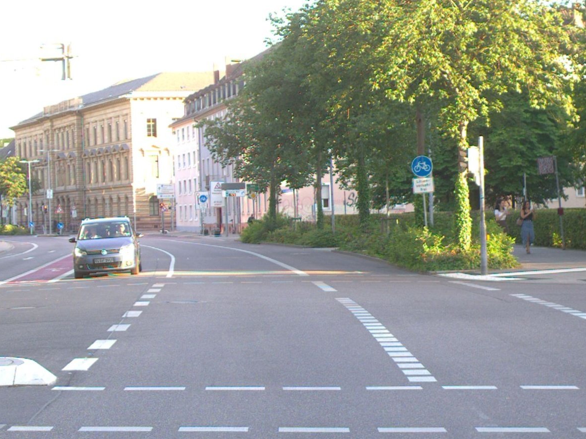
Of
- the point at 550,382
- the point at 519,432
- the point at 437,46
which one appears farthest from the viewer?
the point at 437,46

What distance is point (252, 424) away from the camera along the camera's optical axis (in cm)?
1254

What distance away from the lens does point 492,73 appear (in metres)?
42.9

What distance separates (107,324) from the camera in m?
24.2

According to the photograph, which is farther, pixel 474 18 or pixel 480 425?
pixel 474 18

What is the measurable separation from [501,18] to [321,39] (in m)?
5.26

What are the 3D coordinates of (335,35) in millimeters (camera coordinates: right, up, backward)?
(1257, 5433, -50974)

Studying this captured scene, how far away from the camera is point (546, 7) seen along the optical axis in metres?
42.8

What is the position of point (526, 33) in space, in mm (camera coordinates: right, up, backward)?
(5614, 4447, -41145)

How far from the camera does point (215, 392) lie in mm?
14905

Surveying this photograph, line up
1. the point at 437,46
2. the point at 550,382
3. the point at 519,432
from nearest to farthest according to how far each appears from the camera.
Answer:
the point at 519,432
the point at 550,382
the point at 437,46

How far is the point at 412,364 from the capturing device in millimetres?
17417

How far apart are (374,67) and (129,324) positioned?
22.5 m

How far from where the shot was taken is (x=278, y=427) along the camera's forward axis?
1238 cm

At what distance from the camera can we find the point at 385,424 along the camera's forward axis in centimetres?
1272

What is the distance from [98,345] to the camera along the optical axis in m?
20.5

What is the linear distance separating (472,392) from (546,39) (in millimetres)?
27301

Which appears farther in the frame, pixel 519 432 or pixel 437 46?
pixel 437 46

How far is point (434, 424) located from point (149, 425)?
208 cm

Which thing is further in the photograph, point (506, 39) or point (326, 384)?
point (506, 39)

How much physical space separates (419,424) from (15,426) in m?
2.95

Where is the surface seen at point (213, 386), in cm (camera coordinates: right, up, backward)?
(-71, -150, -1543)

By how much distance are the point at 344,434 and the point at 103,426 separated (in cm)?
180
